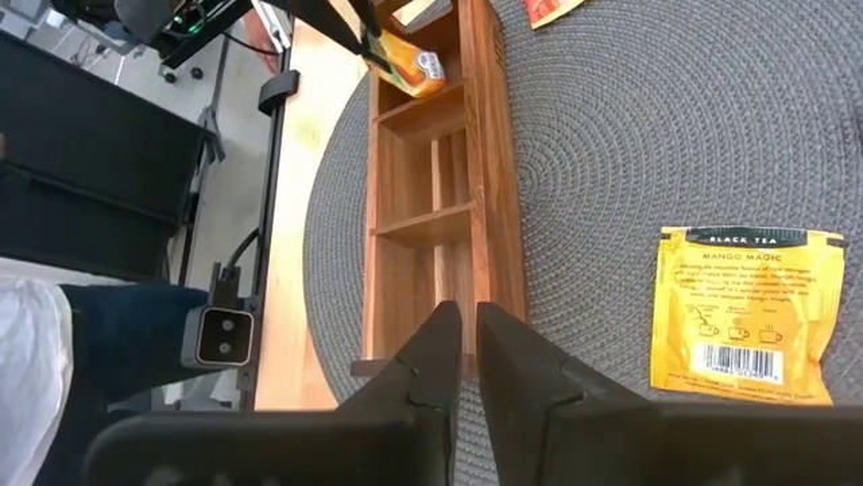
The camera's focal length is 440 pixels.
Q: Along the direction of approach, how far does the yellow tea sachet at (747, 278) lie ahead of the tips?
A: 2.9 inches
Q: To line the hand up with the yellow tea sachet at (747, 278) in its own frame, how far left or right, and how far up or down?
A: right 5.0 inches, down 0.9 inches
